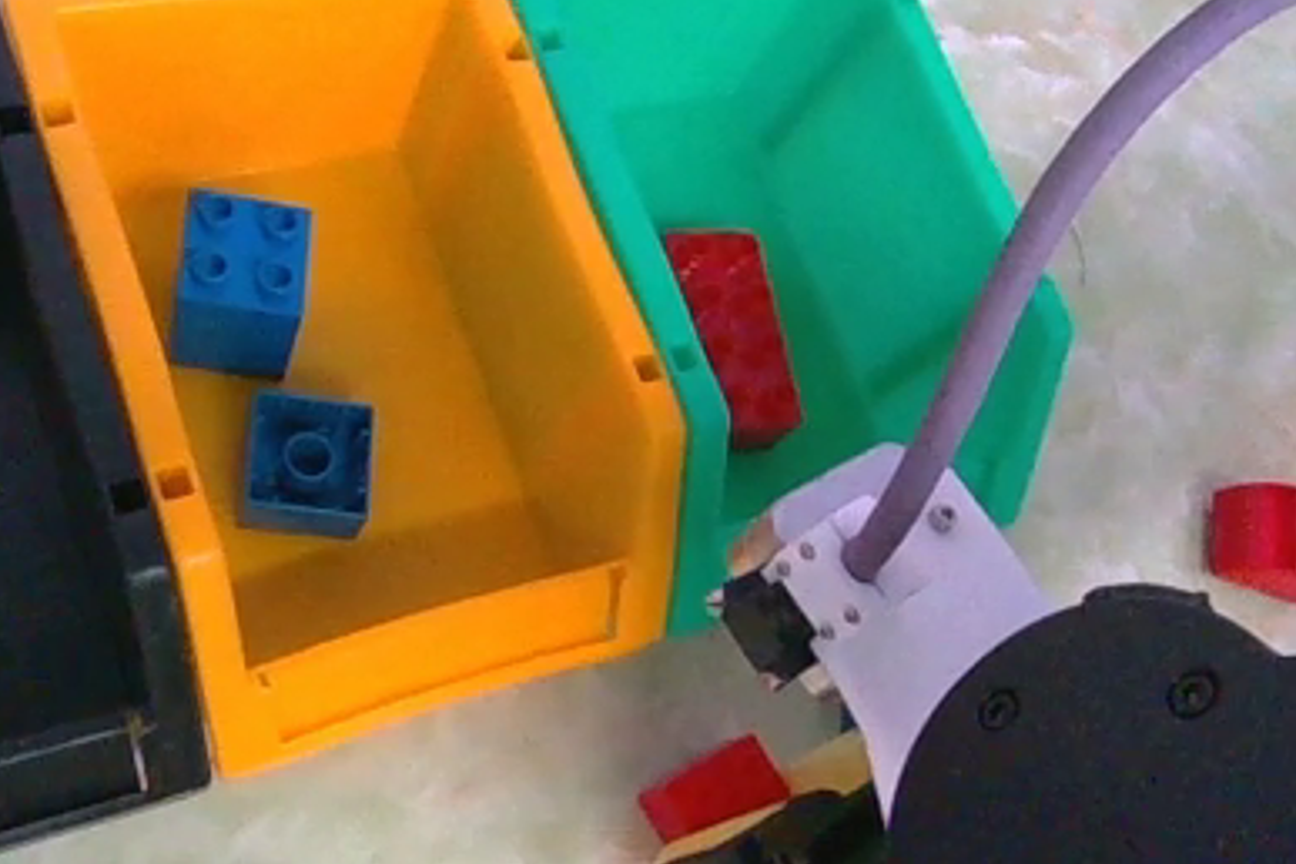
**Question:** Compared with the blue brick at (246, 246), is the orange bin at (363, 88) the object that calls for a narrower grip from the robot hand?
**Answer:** no

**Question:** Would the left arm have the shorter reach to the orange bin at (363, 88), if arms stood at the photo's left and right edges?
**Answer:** yes

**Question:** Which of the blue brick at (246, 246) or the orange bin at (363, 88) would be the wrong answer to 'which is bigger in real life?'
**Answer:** the blue brick

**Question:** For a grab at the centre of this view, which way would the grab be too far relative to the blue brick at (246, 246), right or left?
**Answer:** right

